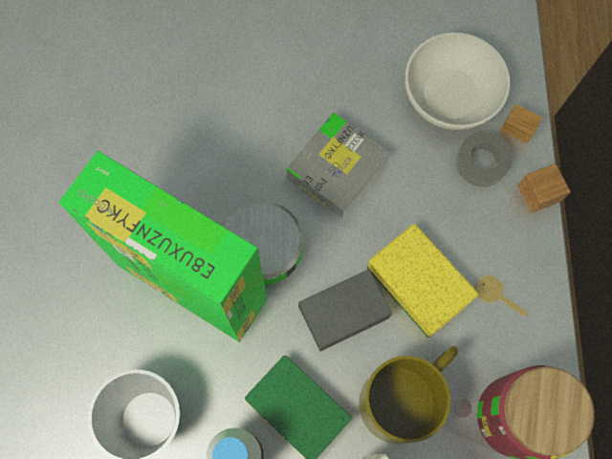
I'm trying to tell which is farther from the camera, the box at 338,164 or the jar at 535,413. That's the box.
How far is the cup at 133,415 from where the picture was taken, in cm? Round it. Depth: 78 cm.
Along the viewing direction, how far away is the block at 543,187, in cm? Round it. About 83 cm.
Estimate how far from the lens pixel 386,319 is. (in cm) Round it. Close to 82 cm.
